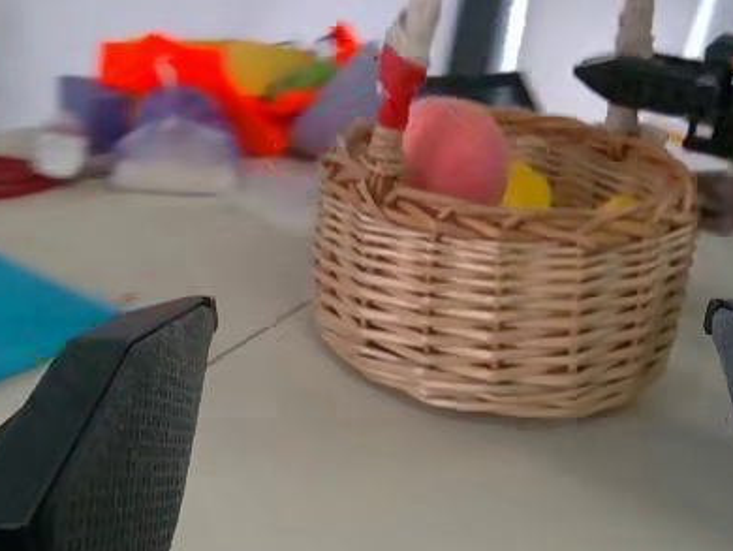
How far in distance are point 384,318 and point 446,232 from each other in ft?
0.170

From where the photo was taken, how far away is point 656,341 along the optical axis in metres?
0.350

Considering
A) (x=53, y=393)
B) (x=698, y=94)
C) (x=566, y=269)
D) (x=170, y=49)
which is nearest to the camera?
(x=53, y=393)

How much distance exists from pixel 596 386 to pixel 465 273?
8.5 cm

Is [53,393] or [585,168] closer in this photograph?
[53,393]

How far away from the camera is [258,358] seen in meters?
0.374

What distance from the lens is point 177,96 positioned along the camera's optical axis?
0.614 m

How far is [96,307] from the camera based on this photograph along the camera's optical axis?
1.314 feet

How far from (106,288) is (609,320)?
27.6 centimetres

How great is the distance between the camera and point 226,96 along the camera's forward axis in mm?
674

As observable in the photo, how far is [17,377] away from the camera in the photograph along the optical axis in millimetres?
342

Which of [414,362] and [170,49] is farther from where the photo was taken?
[170,49]

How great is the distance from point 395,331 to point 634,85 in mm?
197

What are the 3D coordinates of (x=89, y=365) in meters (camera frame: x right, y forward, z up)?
(-0.027, 0.074, -0.009)

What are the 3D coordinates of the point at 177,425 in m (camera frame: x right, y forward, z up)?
(-0.022, 0.089, -0.018)

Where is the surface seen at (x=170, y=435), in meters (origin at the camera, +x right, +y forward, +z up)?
(-0.023, 0.087, -0.018)

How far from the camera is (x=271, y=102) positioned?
68.8 cm

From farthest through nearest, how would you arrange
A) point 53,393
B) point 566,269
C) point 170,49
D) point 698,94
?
1. point 170,49
2. point 698,94
3. point 566,269
4. point 53,393

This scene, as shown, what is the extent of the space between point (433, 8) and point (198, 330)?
0.235m

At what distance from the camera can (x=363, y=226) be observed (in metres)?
0.331

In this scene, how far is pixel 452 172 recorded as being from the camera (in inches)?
14.17

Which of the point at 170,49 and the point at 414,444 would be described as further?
the point at 170,49
